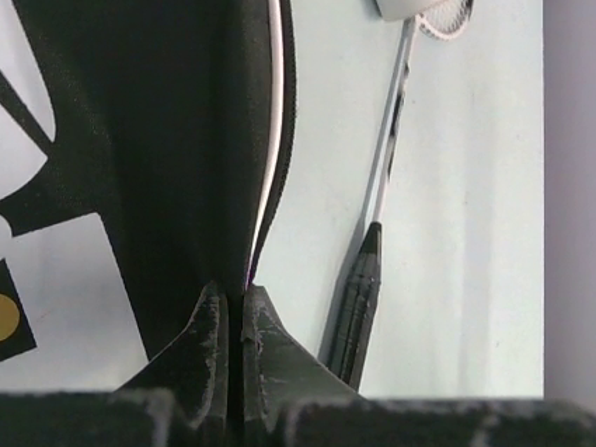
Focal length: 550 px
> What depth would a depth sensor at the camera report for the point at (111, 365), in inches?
9.2
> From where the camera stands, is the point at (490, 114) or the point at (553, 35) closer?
point at (490, 114)
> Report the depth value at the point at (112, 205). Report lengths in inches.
9.3
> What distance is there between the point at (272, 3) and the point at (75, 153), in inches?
4.7
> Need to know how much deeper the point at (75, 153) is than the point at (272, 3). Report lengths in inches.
2.7
